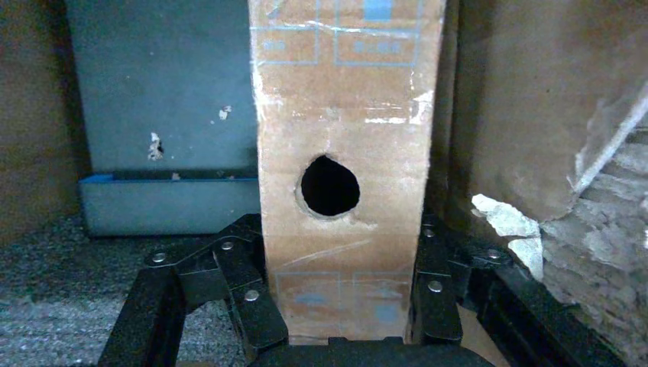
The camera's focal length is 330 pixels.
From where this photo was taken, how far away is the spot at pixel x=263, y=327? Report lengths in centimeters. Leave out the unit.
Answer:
8.0
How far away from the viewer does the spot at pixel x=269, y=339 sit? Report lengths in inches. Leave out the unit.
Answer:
3.0
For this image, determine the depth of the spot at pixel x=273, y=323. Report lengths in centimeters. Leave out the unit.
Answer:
8.1
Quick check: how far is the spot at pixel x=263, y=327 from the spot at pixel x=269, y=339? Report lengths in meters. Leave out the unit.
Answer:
0.004
